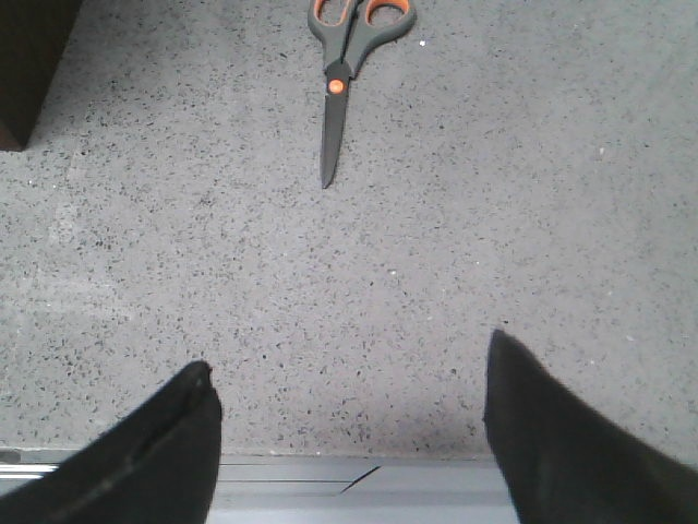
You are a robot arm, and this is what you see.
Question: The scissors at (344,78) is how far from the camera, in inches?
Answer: Approx. 14.8 inches

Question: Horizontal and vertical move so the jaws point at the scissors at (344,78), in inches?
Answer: 0.3 inches left, 2.0 inches up

